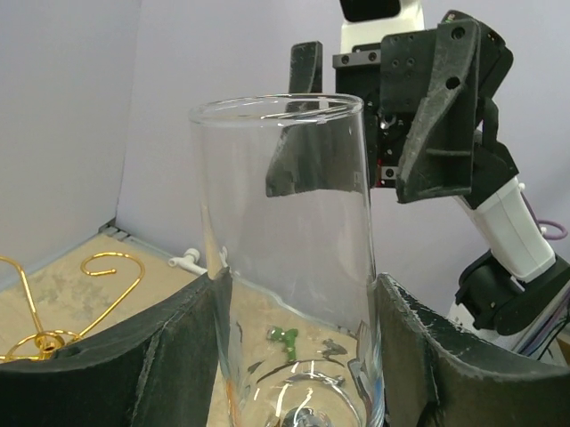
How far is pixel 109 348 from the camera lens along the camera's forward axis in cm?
7.8

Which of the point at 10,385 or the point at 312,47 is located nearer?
the point at 10,385

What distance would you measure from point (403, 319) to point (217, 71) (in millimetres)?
806

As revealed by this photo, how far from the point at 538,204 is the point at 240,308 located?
0.794 metres

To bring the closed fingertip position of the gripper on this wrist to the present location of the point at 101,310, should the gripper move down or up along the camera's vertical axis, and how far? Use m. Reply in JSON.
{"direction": "down", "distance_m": 0.166}

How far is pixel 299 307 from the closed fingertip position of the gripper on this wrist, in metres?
0.048

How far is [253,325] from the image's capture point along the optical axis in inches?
4.03

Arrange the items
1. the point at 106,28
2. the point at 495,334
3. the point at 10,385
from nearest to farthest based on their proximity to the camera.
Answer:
the point at 10,385, the point at 495,334, the point at 106,28

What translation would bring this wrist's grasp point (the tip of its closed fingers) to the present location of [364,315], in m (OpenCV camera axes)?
(0.016, 0.004, -0.040)

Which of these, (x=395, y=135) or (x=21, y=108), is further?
(x=21, y=108)

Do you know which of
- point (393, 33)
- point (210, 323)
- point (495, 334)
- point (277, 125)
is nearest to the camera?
point (277, 125)

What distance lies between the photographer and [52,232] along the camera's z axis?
2.774 ft

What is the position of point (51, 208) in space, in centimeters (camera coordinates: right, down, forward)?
(-46.9, -1.0, 81.6)

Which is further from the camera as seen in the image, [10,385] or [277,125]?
[277,125]

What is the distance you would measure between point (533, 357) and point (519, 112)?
54.5 centimetres

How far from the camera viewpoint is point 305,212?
9.2 centimetres

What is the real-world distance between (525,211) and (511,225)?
0.069 feet

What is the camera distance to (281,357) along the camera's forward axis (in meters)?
0.103

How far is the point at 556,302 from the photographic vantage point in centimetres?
73.2

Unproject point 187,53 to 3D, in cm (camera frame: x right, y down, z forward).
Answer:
(-20.1, -33.3, 81.9)

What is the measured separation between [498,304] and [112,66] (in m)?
0.817

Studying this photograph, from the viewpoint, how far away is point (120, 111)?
0.887 m

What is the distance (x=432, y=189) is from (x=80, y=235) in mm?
930

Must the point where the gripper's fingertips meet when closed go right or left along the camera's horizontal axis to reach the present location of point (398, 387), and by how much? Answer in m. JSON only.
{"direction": "right", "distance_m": 0.022}

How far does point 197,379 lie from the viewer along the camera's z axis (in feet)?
0.342

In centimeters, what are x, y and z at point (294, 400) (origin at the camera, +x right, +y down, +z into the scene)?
(0.3, 5.2, 10.5)

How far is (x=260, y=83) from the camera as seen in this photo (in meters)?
0.792
